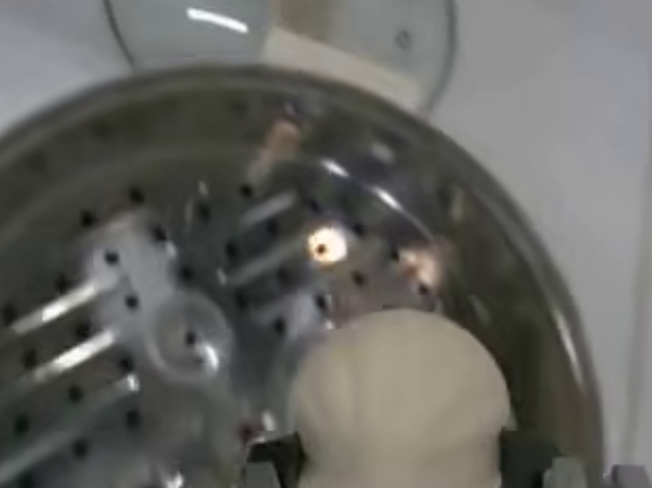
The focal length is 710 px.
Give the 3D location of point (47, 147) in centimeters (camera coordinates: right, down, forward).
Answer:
(-10.7, -3.7, 28.3)

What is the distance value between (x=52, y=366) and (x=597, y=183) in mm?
435

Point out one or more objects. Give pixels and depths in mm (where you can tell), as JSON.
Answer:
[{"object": "perforated tray", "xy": [92, 376], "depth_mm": 317}, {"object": "cream-white baozi", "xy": [398, 408]}]

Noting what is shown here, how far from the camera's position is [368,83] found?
339mm

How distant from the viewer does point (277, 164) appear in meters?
0.37

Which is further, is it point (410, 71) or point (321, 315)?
point (410, 71)

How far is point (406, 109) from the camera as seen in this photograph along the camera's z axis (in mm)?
316

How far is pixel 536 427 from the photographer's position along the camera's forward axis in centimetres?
32.2

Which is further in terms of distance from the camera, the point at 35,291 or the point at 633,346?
the point at 633,346

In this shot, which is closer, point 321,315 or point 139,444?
point 139,444

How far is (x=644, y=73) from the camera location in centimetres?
61.0

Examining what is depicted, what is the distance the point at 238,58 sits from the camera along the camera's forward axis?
53.9cm

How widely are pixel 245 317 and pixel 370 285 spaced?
0.219 feet

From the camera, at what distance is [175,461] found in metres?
0.32

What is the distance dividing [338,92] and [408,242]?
9.9cm

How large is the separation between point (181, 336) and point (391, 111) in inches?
5.57

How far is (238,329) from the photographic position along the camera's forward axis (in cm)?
34.0

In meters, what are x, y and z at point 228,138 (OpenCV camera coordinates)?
(-0.048, -0.052, 0.358)
